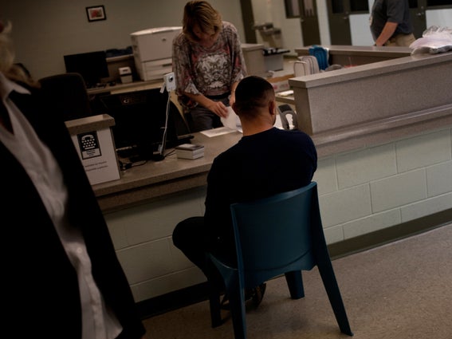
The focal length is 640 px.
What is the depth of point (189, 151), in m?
3.129
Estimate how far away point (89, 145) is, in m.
2.844
